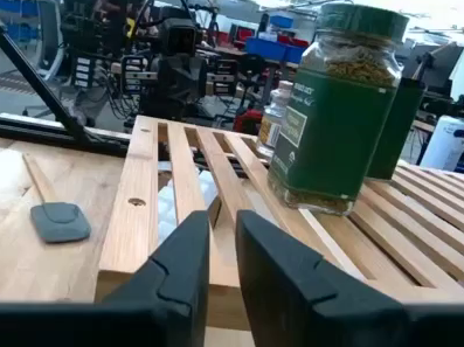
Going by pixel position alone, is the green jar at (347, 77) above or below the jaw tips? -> The green jar at (347, 77) appears above the jaw tips in the photo.
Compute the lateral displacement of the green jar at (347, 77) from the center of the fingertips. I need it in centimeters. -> I'd say 7.1cm to the right.
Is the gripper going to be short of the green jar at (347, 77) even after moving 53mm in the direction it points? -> yes
